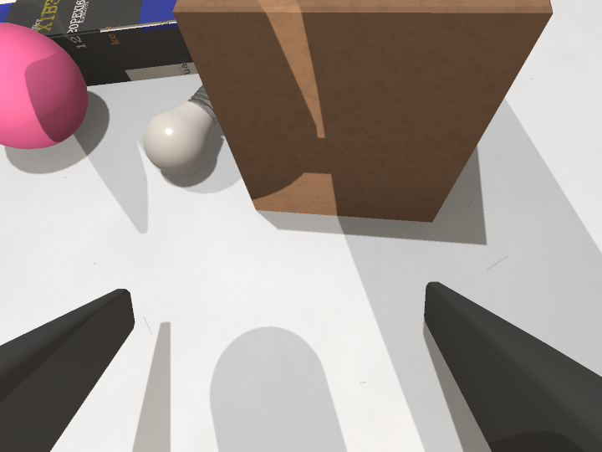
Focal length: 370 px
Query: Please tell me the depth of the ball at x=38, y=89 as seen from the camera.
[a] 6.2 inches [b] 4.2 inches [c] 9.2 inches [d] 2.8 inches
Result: [a] 6.2 inches
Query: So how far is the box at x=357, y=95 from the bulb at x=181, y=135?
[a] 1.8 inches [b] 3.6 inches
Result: [b] 3.6 inches
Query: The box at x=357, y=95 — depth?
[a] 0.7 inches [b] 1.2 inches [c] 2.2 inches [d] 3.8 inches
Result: [d] 3.8 inches
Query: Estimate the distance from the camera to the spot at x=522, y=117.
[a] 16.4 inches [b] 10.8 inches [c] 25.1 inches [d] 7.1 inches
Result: [d] 7.1 inches
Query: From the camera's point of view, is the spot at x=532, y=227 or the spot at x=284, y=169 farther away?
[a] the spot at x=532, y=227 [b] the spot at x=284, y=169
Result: [a] the spot at x=532, y=227
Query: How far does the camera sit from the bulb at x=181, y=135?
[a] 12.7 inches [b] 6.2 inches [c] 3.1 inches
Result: [b] 6.2 inches
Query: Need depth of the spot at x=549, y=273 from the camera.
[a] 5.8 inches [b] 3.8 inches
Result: [a] 5.8 inches
